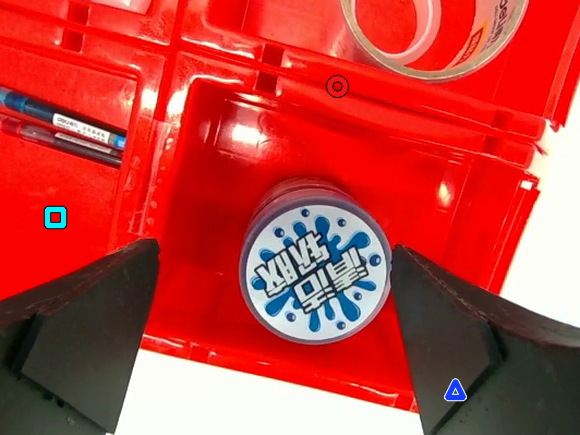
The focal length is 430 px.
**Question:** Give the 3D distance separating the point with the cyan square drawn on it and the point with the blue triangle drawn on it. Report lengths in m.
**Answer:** 0.224 m

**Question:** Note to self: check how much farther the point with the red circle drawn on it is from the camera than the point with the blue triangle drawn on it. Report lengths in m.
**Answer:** 0.064 m

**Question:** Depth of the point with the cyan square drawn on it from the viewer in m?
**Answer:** 0.237 m

